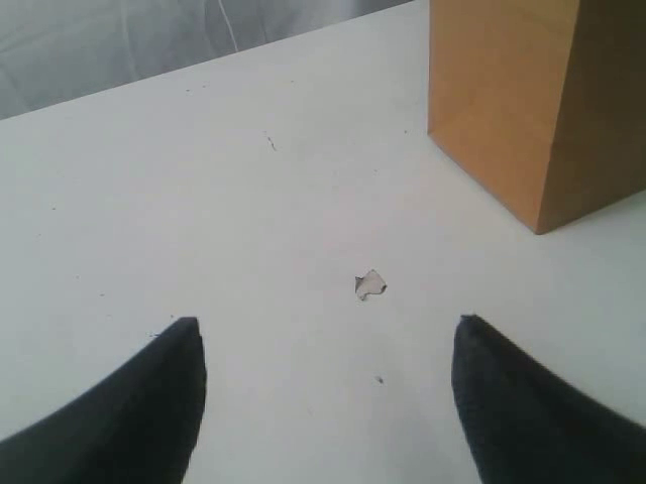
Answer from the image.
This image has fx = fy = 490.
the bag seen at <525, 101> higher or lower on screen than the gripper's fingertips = higher
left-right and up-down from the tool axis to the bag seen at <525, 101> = right 11.8 cm / up 3.4 cm
